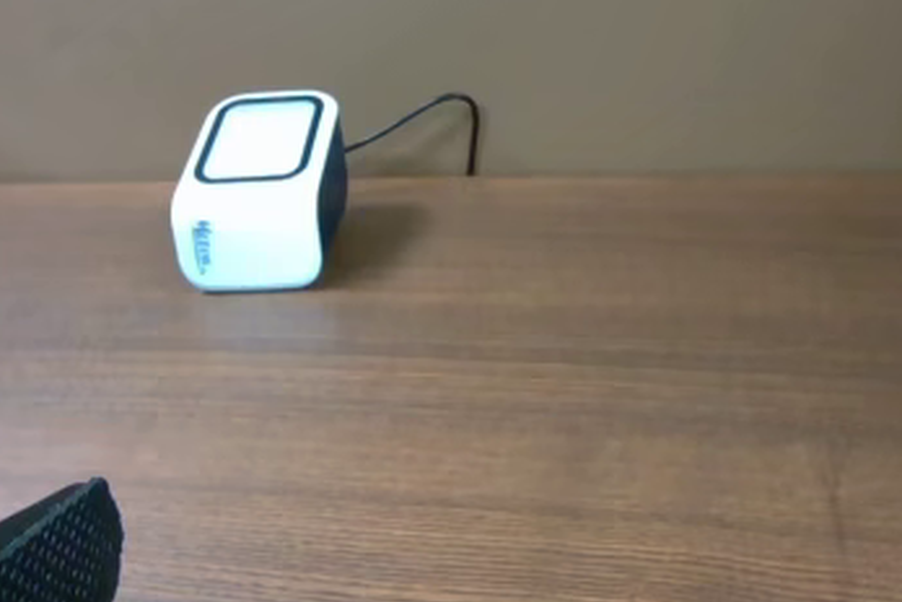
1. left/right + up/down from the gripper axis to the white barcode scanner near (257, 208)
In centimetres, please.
The alignment correction needed for the white barcode scanner near (257, 208) in the gripper frame is 15.6 cm left and 12.5 cm down.
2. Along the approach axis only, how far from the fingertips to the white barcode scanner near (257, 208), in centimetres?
Depth-wise, along the approach, the white barcode scanner near (257, 208) lies in front of the fingers by 37.0 cm.
